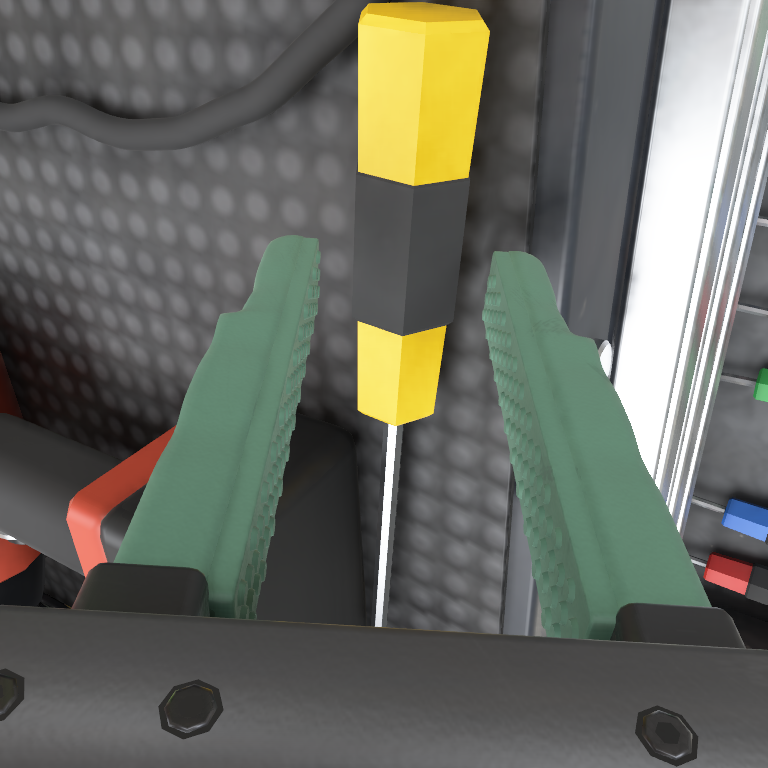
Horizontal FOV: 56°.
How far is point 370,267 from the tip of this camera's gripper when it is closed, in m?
0.010

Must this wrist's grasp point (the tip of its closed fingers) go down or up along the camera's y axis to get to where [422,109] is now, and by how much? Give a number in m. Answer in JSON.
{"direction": "up", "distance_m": 0.031}

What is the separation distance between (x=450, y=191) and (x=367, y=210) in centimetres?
1.9

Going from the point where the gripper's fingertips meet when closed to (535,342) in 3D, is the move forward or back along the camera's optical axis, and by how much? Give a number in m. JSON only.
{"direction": "back", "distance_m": 0.038}

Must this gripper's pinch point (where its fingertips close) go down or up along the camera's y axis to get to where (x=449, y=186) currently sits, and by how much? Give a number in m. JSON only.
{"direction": "up", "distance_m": 0.019}

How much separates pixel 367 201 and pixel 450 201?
0.061 feet

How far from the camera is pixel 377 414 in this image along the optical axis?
19.7cm

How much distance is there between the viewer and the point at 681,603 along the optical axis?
8.1 cm

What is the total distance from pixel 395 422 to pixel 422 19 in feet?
0.319

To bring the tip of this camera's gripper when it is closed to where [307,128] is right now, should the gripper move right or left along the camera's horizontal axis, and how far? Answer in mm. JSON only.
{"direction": "left", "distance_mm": 25}

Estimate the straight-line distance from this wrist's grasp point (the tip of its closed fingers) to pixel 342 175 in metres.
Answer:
0.043

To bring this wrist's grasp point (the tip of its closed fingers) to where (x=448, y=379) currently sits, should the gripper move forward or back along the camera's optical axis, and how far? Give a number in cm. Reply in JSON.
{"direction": "forward", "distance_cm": 3.9}

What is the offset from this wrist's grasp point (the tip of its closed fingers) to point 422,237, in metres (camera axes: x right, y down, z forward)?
(0.004, -0.009, -0.003)

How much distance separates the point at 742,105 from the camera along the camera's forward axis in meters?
0.195

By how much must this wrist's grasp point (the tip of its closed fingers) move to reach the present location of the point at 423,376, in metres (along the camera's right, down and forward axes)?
(0.006, 0.022, 0.024)

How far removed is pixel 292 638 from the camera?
6.2cm

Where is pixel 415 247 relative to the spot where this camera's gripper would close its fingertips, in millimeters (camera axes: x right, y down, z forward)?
(3, -6, -3)

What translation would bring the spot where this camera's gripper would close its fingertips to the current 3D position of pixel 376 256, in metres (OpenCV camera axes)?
(-0.006, -0.005, 0.003)

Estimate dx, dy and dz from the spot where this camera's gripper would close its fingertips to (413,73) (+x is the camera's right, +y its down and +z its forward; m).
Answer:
(0.001, -0.037, -0.024)

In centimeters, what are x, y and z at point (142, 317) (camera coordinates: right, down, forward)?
(-8.8, -2.4, 26.6)
